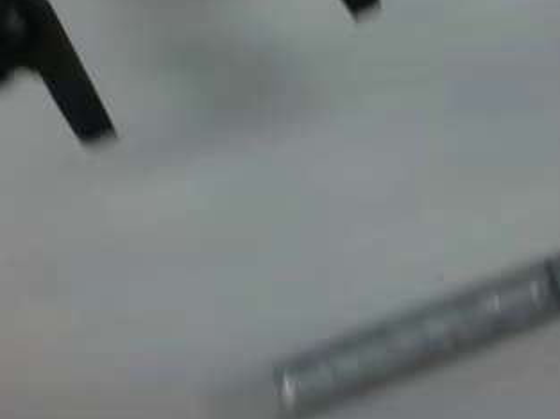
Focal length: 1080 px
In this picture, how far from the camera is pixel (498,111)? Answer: 33.4 cm
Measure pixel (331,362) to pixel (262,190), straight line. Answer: 6.9 cm
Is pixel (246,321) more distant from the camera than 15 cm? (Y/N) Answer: Y
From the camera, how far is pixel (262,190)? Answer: 34.0 cm
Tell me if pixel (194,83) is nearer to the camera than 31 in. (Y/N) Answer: Y
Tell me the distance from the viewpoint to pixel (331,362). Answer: 29.4 cm
